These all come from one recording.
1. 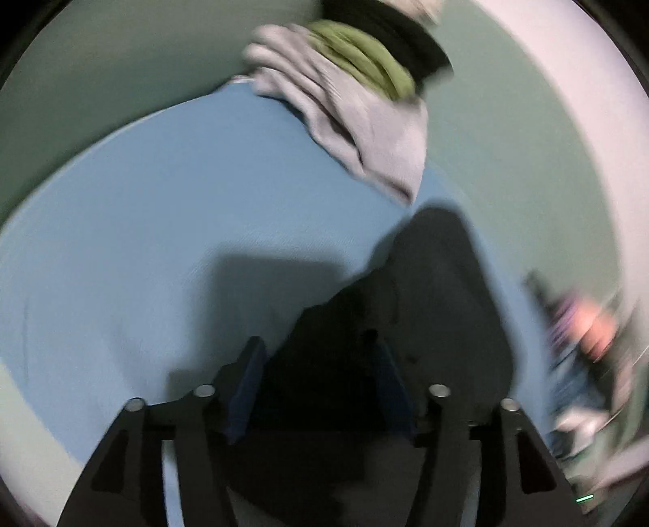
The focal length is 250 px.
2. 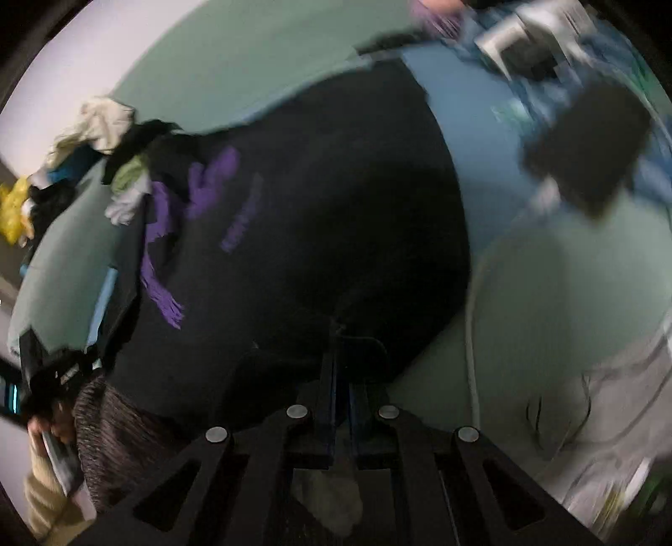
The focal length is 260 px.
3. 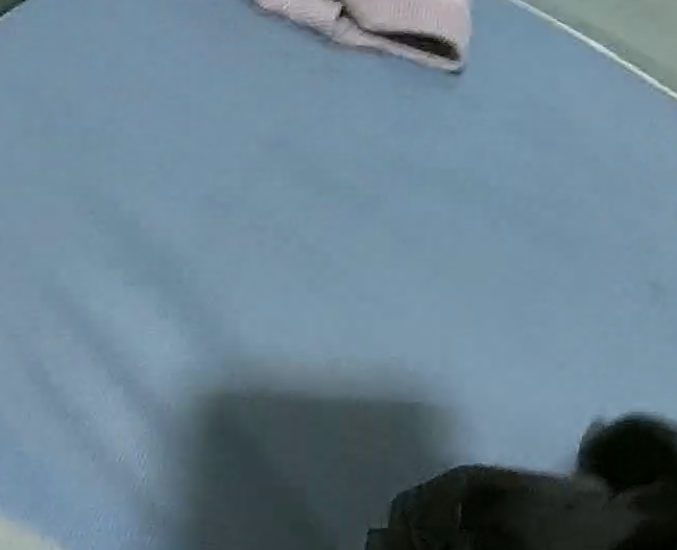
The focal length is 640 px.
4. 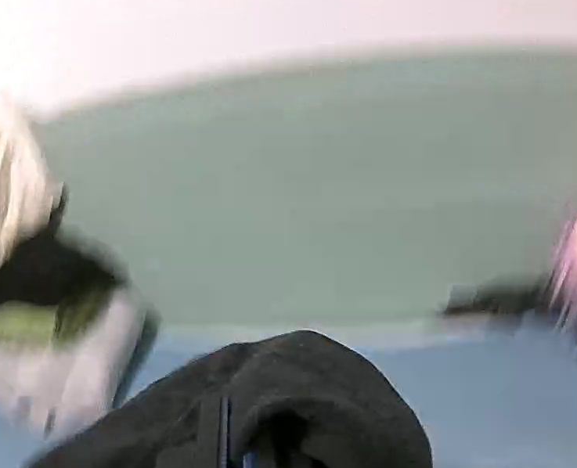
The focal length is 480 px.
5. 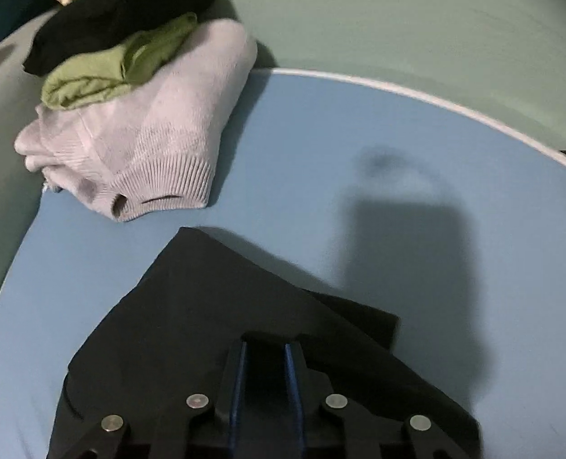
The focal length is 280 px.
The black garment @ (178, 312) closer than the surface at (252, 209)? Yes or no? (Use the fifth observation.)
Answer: Yes.
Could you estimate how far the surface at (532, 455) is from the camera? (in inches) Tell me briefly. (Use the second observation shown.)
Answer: Estimated at 3.0 inches.
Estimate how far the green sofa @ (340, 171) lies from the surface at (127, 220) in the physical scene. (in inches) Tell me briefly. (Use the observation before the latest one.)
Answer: approx 13.6 inches
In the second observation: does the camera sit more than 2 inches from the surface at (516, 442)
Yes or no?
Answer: Yes.
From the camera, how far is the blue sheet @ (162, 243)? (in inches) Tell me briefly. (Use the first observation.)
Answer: Somewhere near 5.4 inches.
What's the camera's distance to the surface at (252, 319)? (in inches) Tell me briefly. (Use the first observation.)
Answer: About 5.7 inches from the camera.
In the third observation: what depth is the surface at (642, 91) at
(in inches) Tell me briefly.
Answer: I'd estimate 21.4 inches.
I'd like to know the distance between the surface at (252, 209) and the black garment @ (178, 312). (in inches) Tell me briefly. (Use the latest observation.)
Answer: About 3.8 inches.
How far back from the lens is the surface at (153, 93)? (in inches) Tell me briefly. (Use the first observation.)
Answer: Close to 5.7 inches.
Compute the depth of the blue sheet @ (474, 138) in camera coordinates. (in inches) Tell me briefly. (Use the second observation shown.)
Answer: Its depth is about 6.7 inches.
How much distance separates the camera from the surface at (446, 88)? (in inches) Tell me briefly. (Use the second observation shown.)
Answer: The surface at (446, 88) sits about 8.9 inches away.
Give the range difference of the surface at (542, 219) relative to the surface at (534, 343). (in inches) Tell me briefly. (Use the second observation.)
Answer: It's 0.8 inches farther away.
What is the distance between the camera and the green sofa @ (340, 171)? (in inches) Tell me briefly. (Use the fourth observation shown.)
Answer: 27.3 inches from the camera.
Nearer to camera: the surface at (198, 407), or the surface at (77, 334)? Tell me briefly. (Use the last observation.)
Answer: The surface at (198, 407) is in front.
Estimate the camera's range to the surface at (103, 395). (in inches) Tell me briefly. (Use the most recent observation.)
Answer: That's 4.9 inches.
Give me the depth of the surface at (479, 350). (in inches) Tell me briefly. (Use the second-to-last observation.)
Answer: The depth is 21.5 inches.
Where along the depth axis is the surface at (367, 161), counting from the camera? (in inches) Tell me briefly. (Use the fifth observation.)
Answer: About 8.9 inches.
